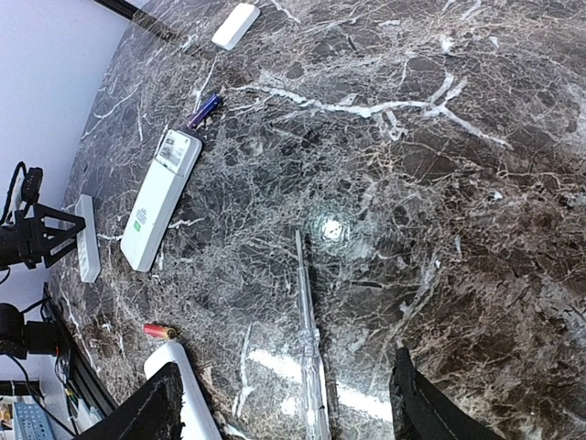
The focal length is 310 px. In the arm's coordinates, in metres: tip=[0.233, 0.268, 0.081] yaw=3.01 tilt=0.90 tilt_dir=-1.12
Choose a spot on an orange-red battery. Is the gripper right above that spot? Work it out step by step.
Orange-red battery: at (157, 331)
Where the gripper would land: (366, 349)
Error right in the picture: about -0.181 m
Error up in the picture: about -0.002 m
Picture right, in the arm's axes = (cos(yaw), sin(yaw)) = (cos(3.01), sin(3.01)) = (-0.991, 0.131)
Picture up, in the arm's axes = (-sin(yaw), cos(yaw)) = (-0.131, -0.991)
Move = error right * picture right + error up * picture up = -0.181 * (-0.991, 0.131) + (-0.002) * (-0.131, -0.991) = (0.180, -0.022) m
Target = tip + move = (0.233, 0.268) + (0.180, -0.022) = (0.413, 0.246) m
Length of the move = sqrt(0.180^2 + (-0.022)^2) = 0.181 m
Lined up (within 0.02 m)? 0.181 >= 0.02, so no
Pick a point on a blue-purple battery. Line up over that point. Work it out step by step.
Blue-purple battery: at (203, 110)
Where the gripper would land: (366, 349)
Error right in the picture: about -0.136 m
Error up in the picture: about 0.195 m
Picture right, in the arm's axes = (cos(yaw), sin(yaw)) = (cos(3.01), sin(3.01)) = (-0.991, 0.131)
Picture up, in the arm's axes = (-sin(yaw), cos(yaw)) = (-0.131, -0.991)
Move = error right * picture right + error up * picture up = -0.136 * (-0.991, 0.131) + 0.195 * (-0.131, -0.991) = (0.109, -0.211) m
Target = tip + move = (0.233, 0.268) + (0.109, -0.211) = (0.342, 0.057) m
Length of the move = sqrt(0.109^2 + (-0.211)^2) = 0.237 m
Lined up before the move (within 0.02 m)? 0.237 >= 0.02, so no
